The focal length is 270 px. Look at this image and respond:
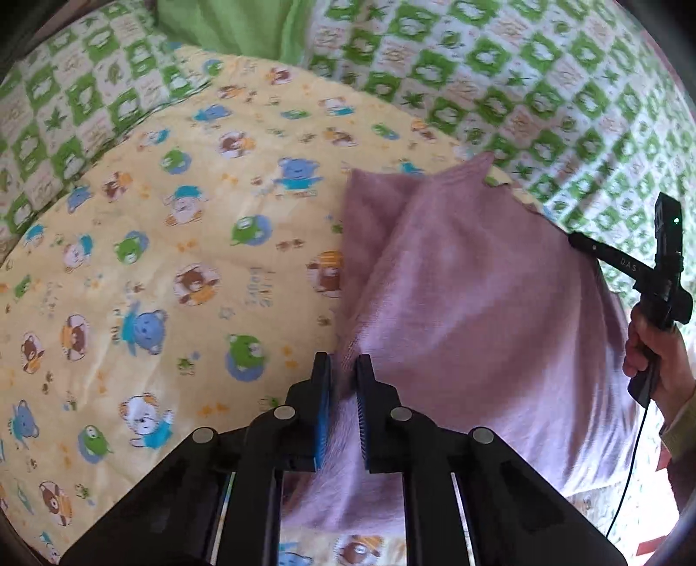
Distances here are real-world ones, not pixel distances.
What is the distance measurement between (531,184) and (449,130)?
13.7 cm

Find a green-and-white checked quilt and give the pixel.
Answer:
(522, 87)

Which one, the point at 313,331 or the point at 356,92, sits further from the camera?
the point at 356,92

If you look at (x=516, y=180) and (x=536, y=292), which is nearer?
(x=536, y=292)

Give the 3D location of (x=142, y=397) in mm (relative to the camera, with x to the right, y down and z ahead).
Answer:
(-121, 64, 119)

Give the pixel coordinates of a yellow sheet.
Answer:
(174, 261)

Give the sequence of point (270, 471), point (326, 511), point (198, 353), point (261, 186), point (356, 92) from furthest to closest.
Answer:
point (356, 92)
point (261, 186)
point (198, 353)
point (326, 511)
point (270, 471)

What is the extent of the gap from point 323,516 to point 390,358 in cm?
9.7

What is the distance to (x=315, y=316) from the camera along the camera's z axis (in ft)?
0.566

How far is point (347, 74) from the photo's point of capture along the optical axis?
0.244 m

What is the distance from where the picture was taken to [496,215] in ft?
0.712

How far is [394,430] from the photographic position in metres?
0.072

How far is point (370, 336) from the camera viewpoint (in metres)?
0.137

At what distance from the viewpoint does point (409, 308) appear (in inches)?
5.91

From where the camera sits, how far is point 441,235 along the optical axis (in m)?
0.178

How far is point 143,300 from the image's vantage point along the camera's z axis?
5.61 inches

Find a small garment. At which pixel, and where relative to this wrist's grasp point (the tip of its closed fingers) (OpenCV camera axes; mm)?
(479, 305), offset (94, -25, 38)

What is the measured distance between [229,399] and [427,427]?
11.7 cm

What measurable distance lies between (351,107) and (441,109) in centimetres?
11.3

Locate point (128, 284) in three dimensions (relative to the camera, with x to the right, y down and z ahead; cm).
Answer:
(-14.9, -0.5, 14.2)
